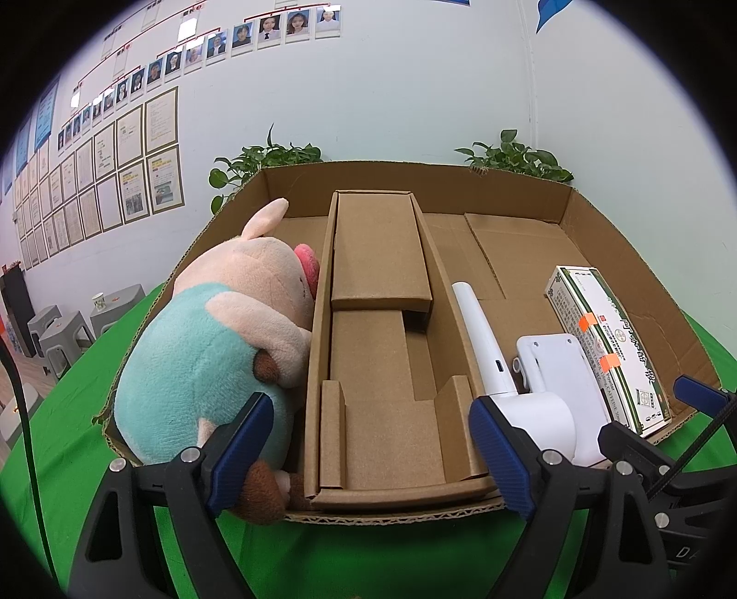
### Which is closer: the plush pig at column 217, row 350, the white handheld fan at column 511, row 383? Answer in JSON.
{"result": "plush pig"}

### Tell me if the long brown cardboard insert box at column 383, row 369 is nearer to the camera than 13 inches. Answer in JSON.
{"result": true}

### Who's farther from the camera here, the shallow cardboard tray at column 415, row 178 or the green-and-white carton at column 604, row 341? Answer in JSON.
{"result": "shallow cardboard tray"}

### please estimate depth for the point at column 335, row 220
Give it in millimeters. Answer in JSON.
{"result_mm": 237}

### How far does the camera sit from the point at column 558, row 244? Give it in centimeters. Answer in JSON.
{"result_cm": 32.6}

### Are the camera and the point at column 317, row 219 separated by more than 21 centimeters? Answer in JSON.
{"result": true}

